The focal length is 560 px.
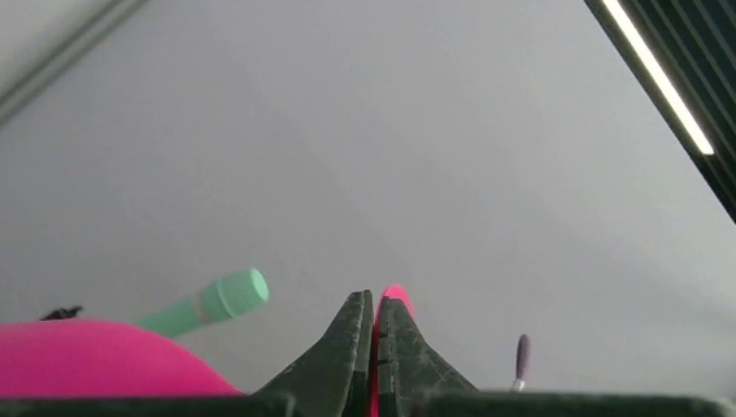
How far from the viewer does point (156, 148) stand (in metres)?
0.794

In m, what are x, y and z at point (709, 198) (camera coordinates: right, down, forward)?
(0.496, -0.015, 0.799)

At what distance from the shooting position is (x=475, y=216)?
2.641ft

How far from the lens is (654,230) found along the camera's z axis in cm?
80.6

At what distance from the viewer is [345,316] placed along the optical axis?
119 mm

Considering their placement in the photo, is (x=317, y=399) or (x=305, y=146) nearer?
(x=317, y=399)

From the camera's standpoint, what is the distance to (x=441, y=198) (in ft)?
2.631

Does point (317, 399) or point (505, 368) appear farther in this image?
point (505, 368)

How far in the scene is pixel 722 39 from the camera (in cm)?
235.8

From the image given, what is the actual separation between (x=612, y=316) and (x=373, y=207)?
394 millimetres

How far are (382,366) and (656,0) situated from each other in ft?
9.799

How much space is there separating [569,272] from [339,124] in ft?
1.304

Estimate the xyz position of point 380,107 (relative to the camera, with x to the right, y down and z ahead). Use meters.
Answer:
(0.019, -0.140, 0.786)

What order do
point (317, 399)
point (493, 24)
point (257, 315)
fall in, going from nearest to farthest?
point (317, 399)
point (493, 24)
point (257, 315)

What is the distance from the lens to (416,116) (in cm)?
78.7

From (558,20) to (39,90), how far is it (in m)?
0.716

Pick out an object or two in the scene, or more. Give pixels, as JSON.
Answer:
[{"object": "bowl", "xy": [39, 360]}]

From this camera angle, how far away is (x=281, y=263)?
0.815 m
